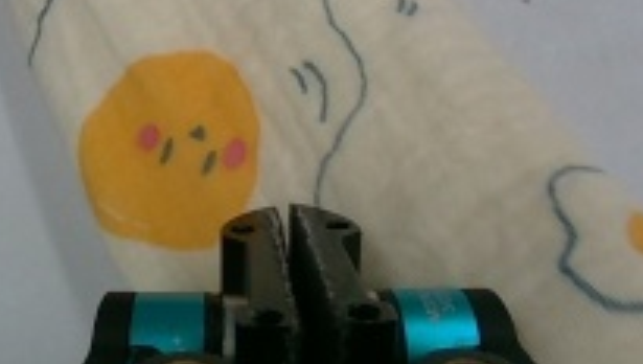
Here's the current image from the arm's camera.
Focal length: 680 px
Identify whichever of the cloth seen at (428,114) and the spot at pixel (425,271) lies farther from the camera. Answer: the cloth seen at (428,114)
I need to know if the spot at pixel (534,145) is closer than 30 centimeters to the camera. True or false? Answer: true
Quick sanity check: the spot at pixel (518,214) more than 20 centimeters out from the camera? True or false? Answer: false
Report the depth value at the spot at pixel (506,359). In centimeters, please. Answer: 8 centimeters
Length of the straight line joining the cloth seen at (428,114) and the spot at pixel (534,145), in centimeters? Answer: 2 centimeters
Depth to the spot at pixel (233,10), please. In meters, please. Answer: 0.14 meters
